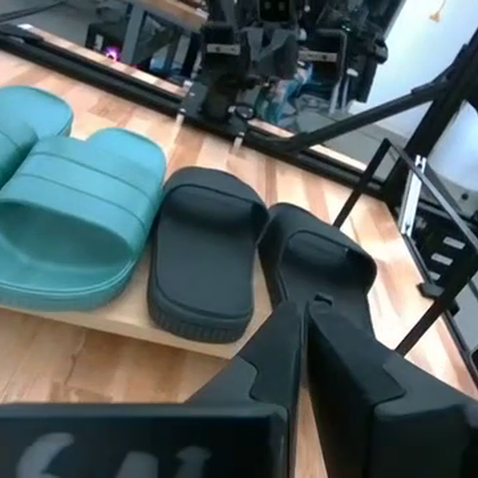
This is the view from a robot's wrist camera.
Question: Measured from the camera, what are the coordinates of the dark slide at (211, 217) along x right, y down, z forward? Please use cm.
Answer: -4.2, -2.3, 37.5

